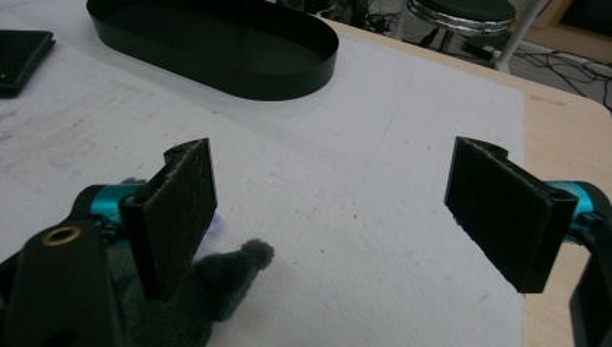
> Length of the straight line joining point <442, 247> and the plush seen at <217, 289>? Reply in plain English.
15.0 centimetres
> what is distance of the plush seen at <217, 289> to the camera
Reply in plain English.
That's 14.6 centimetres.
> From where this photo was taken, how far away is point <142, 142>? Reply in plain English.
Roughly 25.1 centimetres from the viewpoint.
